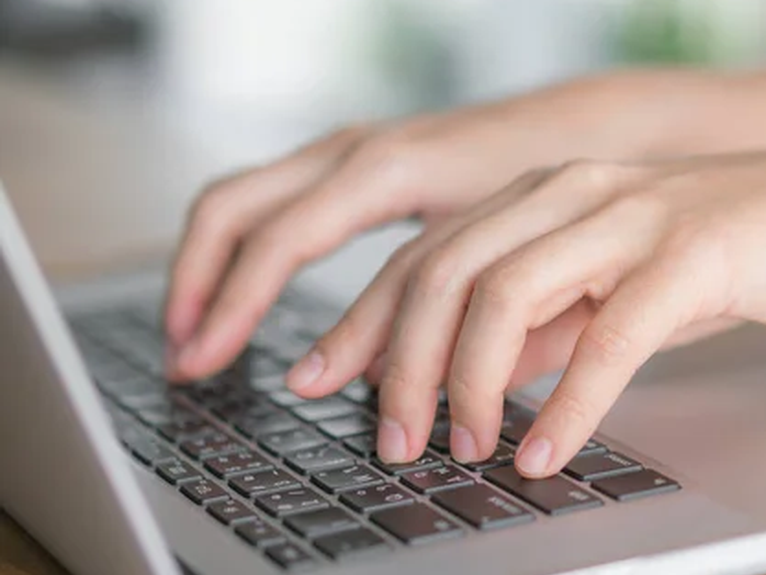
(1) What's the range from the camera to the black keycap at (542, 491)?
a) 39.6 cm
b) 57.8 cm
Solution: b
